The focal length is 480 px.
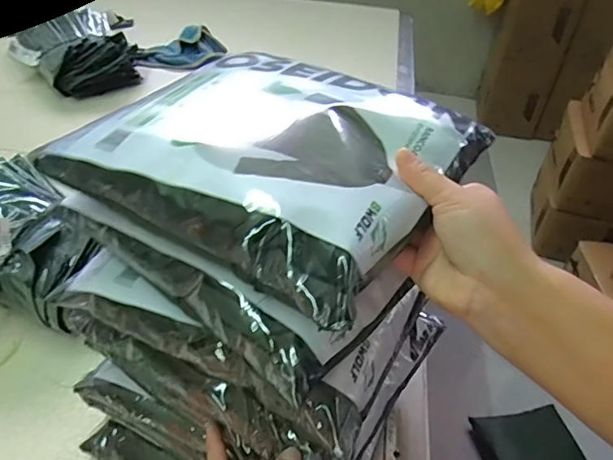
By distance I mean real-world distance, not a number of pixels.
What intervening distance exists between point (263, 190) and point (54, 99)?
43.30 inches

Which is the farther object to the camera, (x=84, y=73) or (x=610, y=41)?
(x=610, y=41)

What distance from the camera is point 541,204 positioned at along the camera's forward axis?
2120 millimetres

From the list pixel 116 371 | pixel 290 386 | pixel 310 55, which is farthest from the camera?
pixel 310 55

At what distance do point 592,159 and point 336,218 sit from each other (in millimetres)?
1914

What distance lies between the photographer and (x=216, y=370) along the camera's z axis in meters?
0.358

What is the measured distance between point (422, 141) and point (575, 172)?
1858 millimetres

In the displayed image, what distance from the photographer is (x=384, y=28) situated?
1869 mm

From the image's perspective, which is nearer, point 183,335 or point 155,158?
point 155,158

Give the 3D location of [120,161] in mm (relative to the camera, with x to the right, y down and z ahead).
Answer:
(-129, -48, 335)

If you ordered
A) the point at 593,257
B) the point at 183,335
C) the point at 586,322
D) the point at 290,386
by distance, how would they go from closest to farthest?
the point at 586,322
the point at 290,386
the point at 183,335
the point at 593,257

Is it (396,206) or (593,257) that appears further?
(593,257)

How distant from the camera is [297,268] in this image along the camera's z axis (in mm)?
277

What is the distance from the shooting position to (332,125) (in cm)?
34.5

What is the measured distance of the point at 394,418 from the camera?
1.972ft

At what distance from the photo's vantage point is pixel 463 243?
0.953 ft

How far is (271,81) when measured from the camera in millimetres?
411

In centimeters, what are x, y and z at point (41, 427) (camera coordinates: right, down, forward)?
(-31.3, 23.4, 57.2)

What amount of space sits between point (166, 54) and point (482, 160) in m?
1.986

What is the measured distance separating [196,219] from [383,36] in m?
1.794

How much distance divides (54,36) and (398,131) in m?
1.264

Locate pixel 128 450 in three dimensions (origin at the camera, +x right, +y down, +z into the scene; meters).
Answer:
(-0.192, 0.238, 0.521)

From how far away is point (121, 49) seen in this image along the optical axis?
122.7 centimetres
